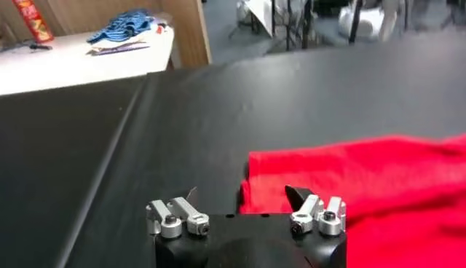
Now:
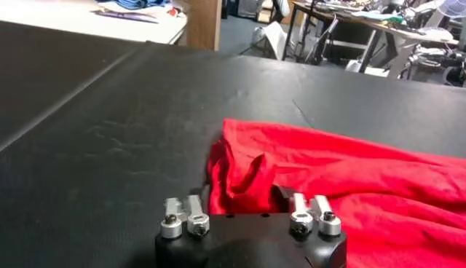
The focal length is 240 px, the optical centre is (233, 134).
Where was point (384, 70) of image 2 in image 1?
[380, 10]
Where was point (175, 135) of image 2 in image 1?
[204, 169]
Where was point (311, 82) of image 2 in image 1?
[306, 73]
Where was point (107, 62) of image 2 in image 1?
[123, 110]
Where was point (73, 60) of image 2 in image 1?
[94, 116]
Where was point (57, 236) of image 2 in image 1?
out of view
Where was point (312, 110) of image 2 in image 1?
[312, 105]
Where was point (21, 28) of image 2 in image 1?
[39, 96]
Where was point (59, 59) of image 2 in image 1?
[83, 119]
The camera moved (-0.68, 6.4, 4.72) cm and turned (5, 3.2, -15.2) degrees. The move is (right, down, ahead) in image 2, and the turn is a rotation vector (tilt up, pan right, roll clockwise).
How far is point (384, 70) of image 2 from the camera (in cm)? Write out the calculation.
In image 1: (380, 10)
Lens distortion: small
With the camera's turn undone = (380, 10) rotated by (-5, -3.2, 15.2) degrees = (381, 77)
Parallax in y = 77 − 70 = 7 px, too small to triangulate
Depth by eye ≈ 260.5 cm
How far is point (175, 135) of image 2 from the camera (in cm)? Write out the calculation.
In image 1: (204, 169)
Lens distortion: small
With the camera's turn undone = (204, 169) rotated by (-5, -3.2, 15.2) degrees = (179, 180)
Parallax in y = 180 − 135 = 45 px
Pixels from centre = 180 − 134 = 46 px
Depth = (focal length × move down − pixels from centre × move ahead) ÷ parallax = (240 × 6.4 − 46 × 4.72) ÷ 45 = (1536 − 217.12) ÷ 45 = 1318.88 ÷ 45 = 29.3 cm
